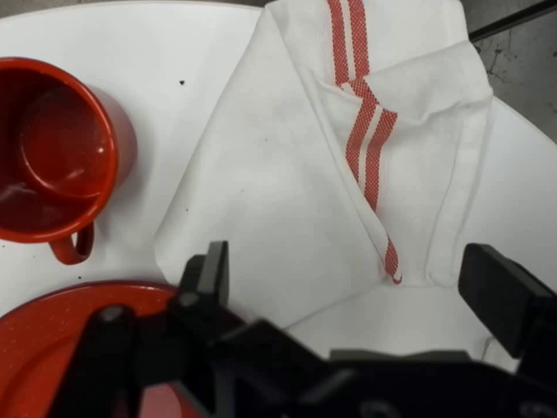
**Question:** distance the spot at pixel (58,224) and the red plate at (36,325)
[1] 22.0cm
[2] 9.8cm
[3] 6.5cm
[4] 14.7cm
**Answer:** 2

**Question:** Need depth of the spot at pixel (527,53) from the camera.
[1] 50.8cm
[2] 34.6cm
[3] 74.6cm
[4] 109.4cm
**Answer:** 4

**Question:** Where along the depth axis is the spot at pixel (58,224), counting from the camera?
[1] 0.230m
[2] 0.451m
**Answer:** 1

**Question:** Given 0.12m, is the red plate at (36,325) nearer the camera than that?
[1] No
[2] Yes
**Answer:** 1

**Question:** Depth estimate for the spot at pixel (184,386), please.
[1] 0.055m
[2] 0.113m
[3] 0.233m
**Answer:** 2

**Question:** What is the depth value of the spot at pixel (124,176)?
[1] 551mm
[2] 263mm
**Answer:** 2

